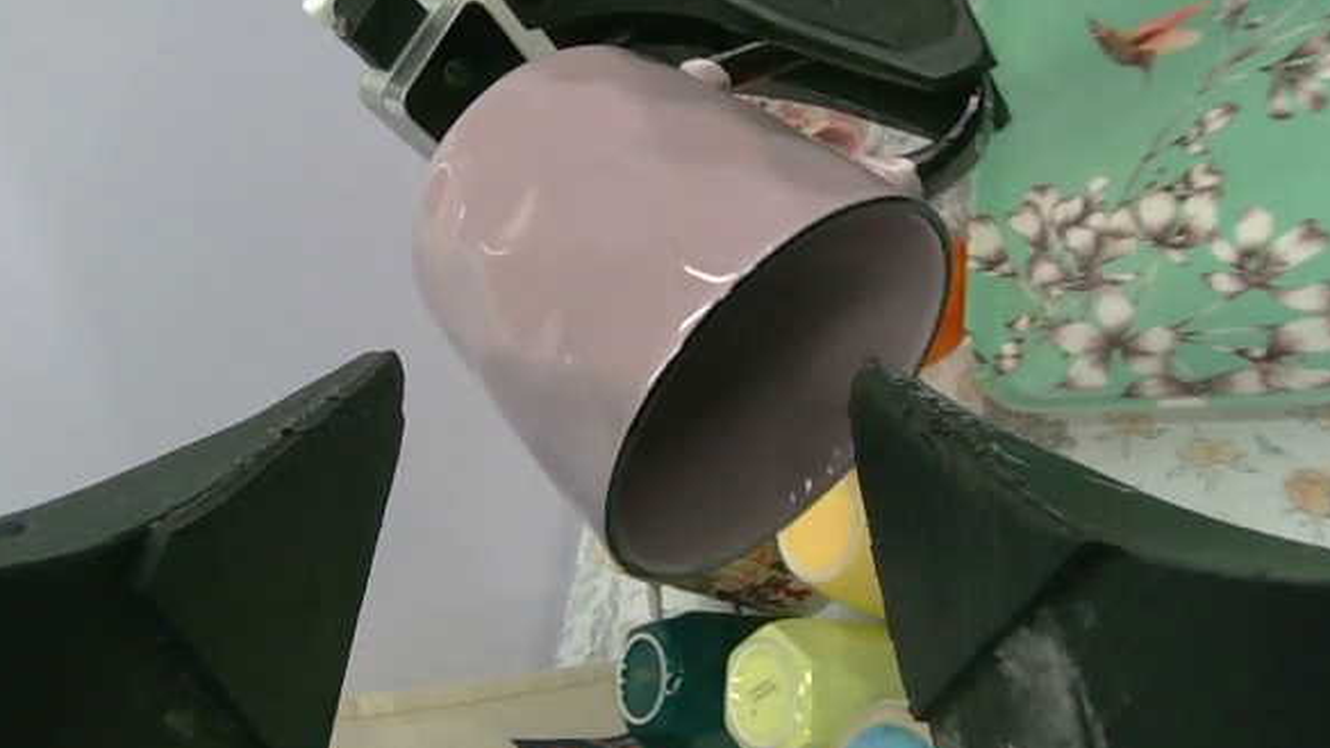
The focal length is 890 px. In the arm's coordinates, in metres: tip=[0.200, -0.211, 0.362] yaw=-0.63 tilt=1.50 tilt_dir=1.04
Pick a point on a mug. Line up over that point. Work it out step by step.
Mug: pixel (667, 278)
Spot straight below the gripper: (621, 377)
Error right in the image ≈ 0.017 m
Error up in the image ≈ 0.010 m
Image right, in the arm's axes = (cos(yaw), sin(yaw)) = (cos(-0.63), sin(-0.63)) = (0.808, -0.589)
Image up, in the arm's axes = (-sin(yaw), cos(yaw)) = (0.589, 0.808)
Move = error right · image right + error up · image up = 0.017 · (0.808, -0.589) + 0.010 · (0.589, 0.808) = (0.020, -0.002) m
Goal = tip + move = (0.200, -0.211) + (0.020, -0.002) = (0.220, -0.213) m
Length of the move = √(0.020² + (-0.002)²) = 0.02010 m
Lined up before the move (within 0.02 m)? 0.02010 ≥ 0.02, so no
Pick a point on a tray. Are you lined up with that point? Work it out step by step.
Tray: pixel (1162, 233)
Spot straight below the gripper: (621, 377)
Error right in the image ≈ -0.022 m (measured in the arm's xy plane; from this camera angle, the point appears right of the landing spot)
Error up in the image ≈ 0.191 m
Image right, in the arm's axes = (cos(yaw), sin(yaw)) = (cos(-0.63), sin(-0.63)) = (0.808, -0.589)
Image up, in the arm's axes = (-sin(yaw), cos(yaw)) = (0.589, 0.808)
Move = error right · image right + error up · image up = -0.022 · (0.808, -0.589) + 0.191 · (0.589, 0.808) = (0.095, 0.167) m
Goal = tip + move = (0.200, -0.211) + (0.095, 0.167) = (0.295, -0.044) m
Length of the move = √(0.095² + 0.167²) = 0.192 m
Lined up (within 0.02 m)? 0.192 ≥ 0.02, so no
